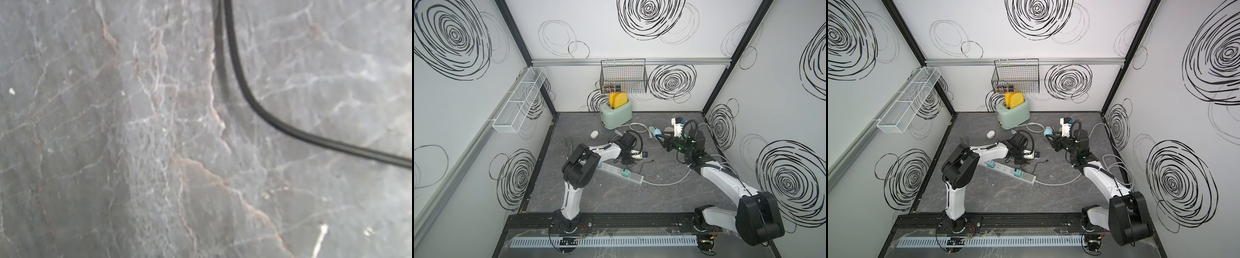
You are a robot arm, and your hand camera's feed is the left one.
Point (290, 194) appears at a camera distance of 8.9 cm.
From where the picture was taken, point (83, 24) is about 9.7 cm away.
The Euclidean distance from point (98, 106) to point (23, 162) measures 4.0 cm.
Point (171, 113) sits 9.4 cm from the camera.
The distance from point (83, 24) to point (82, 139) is 3.9 cm.
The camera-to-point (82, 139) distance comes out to 9.9 cm.
